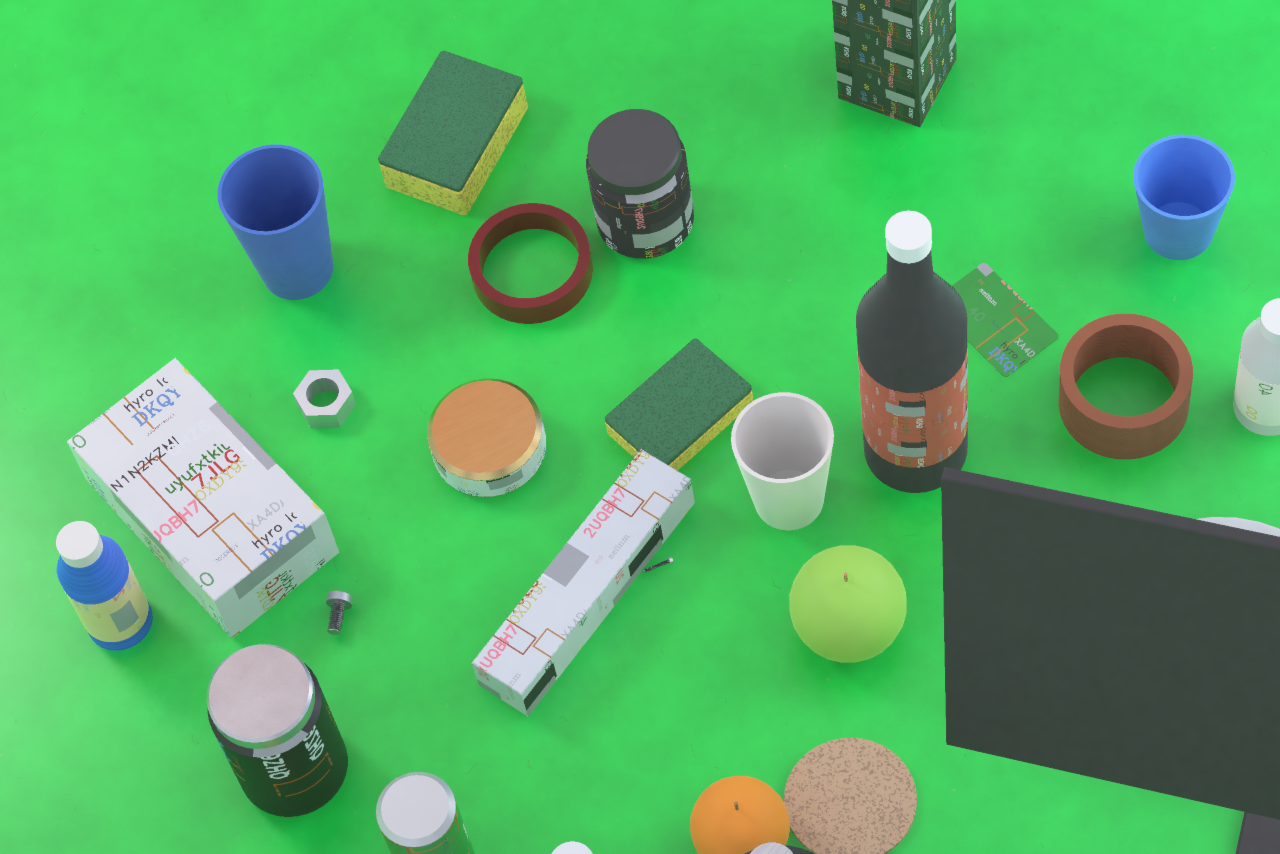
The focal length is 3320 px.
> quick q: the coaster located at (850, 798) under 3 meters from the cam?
Yes.
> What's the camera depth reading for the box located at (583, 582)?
2.36 meters.
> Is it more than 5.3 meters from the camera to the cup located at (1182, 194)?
No.
